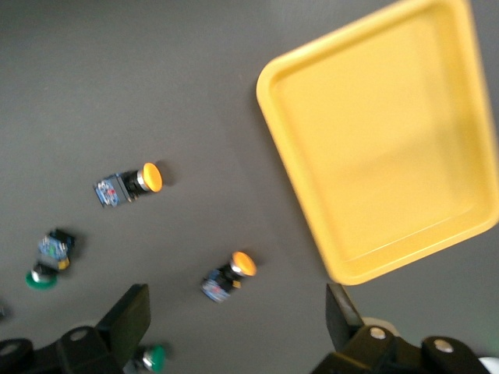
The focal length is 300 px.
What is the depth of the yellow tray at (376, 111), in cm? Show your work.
Real size ≈ 33.2 cm
Edges: (351, 24), (443, 248)
Apparent size = √((443 - 351)² + (248 - 24)²) = 242 px
Depth = focal length · real size / apparent size = 300 · 33.2 / 242 = 41.2 cm
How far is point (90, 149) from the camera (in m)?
0.393
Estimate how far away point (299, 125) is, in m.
0.397
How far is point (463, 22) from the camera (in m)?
0.353
